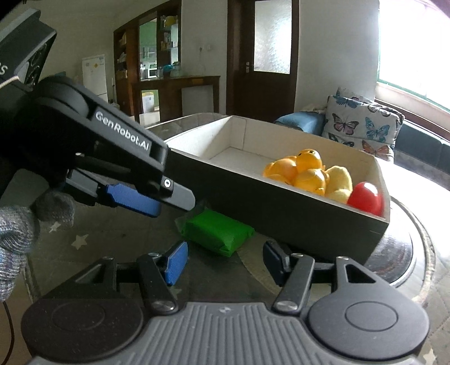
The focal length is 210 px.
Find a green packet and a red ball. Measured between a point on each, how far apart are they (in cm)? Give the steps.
Green packet: at (219, 233), depth: about 19.5 cm
Red ball: at (364, 198), depth: about 17.0 cm
Offset across the image: about 14.6 cm
Depth offset = 19.5 - 17.0 = 2.5 cm
Distance = sqrt(offset across the image^2 + depth offset^2) = sqrt(14.6^2 + 2.5^2) = 14.8 cm
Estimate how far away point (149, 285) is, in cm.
6.5
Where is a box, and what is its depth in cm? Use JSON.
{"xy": [218, 166], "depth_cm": 21.7}
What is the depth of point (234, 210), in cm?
23.8
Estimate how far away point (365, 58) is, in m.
1.249
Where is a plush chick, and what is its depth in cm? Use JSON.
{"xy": [310, 180], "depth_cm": 21.6}
